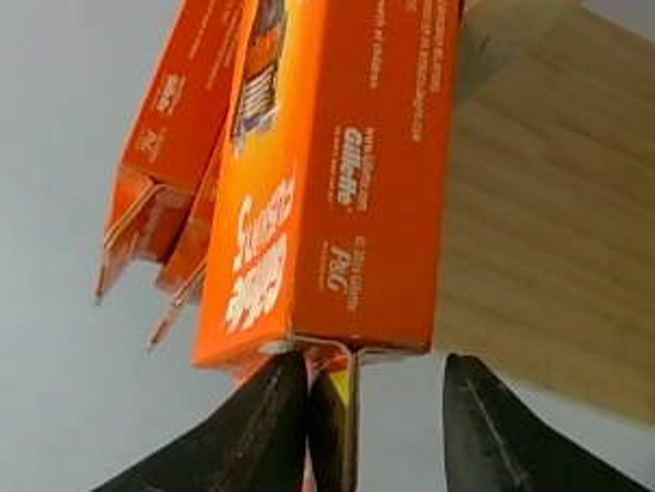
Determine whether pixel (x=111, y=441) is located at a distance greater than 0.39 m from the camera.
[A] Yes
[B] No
A
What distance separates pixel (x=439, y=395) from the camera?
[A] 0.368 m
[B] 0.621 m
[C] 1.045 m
B
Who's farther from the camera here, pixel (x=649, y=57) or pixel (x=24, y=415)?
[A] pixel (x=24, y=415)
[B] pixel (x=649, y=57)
A
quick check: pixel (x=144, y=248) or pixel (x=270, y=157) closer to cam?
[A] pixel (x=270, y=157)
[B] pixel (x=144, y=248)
A
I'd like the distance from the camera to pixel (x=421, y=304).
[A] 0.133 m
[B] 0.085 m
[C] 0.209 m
A
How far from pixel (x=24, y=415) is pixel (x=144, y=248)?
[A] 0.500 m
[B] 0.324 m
B
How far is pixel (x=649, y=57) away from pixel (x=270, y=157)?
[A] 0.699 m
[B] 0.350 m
B
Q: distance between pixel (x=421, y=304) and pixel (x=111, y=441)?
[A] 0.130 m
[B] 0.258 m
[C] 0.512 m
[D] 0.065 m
C
